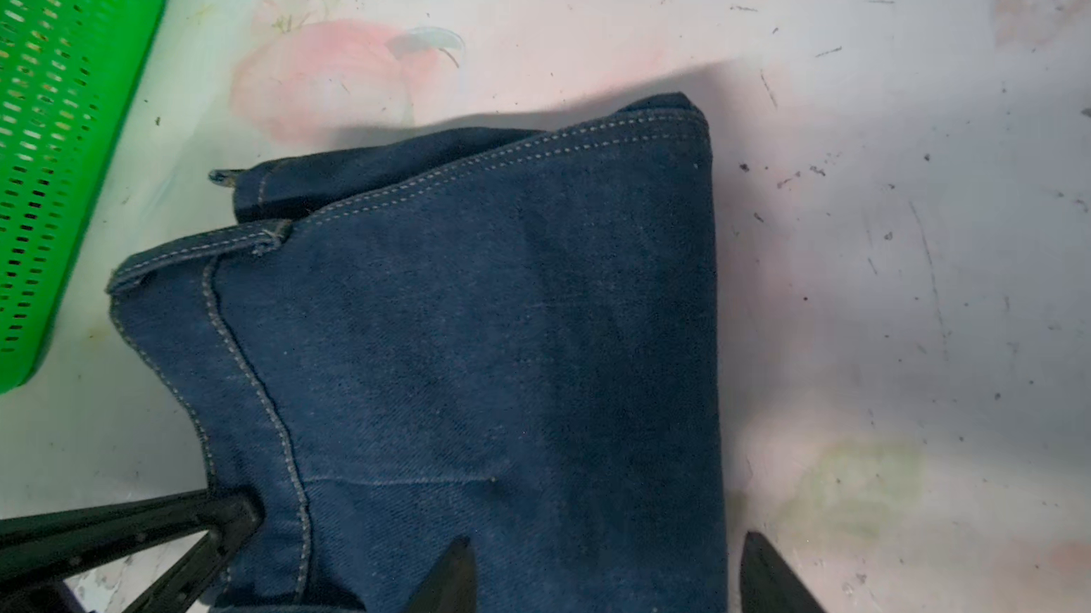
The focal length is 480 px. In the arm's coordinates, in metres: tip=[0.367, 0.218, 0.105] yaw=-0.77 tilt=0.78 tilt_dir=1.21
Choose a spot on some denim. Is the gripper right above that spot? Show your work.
Denim: pixel (431, 351)
Spot straight below the gripper: (663, 502)
Offset right in the picture ≈ -0.074 m
Offset up in the picture ≈ 0.044 m
Picture right, in the arm's axes = (cos(yaw), sin(yaw)) = (cos(-0.77), sin(-0.77)) = (0.718, -0.696)
Picture up, in the arm's axes = (-sin(yaw), cos(yaw)) = (0.696, 0.718)
Move = offset right * picture right + offset up * picture up = -0.074 * (0.718, -0.696) + 0.044 * (0.696, 0.718) = (-0.023, 0.083) m
New position = tip + move = (0.367, 0.218) + (-0.023, 0.083) = (0.344, 0.301) m
Length of the move = sqrt((-0.023)^2 + 0.083^2) = 0.086 m
Lined up (within 0.02 m)? 0.086 >= 0.02, so no
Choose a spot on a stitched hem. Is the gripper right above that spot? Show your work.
Stitched hem: pixel (211, 301)
Spot straight below the gripper: (663, 502)
Offset right in the picture ≈ -0.162 m
Offset up in the picture ≈ 0.064 m
Picture right, in the arm's axes = (cos(yaw), sin(yaw)) = (cos(-0.77), sin(-0.77)) = (0.718, -0.696)
Picture up, in the arm's axes = (-sin(yaw), cos(yaw)) = (0.696, 0.718)
Move = offset right * picture right + offset up * picture up = -0.162 * (0.718, -0.696) + 0.064 * (0.696, 0.718) = (-0.072, 0.159) m
New position = tip + move = (0.367, 0.218) + (-0.072, 0.159) = (0.295, 0.377) m
Length of the move = sqrt((-0.072)^2 + 0.159^2) = 0.175 m
Lined up (within 0.02 m)? 0.175 >= 0.02, so no
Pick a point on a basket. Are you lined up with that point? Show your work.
Basket: pixel (42, 8)
Spot straight below the gripper: (663, 502)
Offset right in the picture ≈ -0.366 m
Offset up in the picture ≈ 0.248 m
Picture right, in the arm's axes = (cos(yaw), sin(yaw)) = (cos(-0.77), sin(-0.77)) = (0.718, -0.696)
Picture up, in the arm's axes = (-sin(yaw), cos(yaw)) = (0.696, 0.718)
Move = offset right * picture right + offset up * picture up = -0.366 * (0.718, -0.696) + 0.248 * (0.696, 0.718) = (-0.090, 0.433) m
New position = tip + move = (0.367, 0.218) + (-0.090, 0.433) = (0.277, 0.651) m
Length of the move = sqrt((-0.090)^2 + 0.433^2) = 0.442 m
Lined up (within 0.02 m)? 0.442 >= 0.02, so no
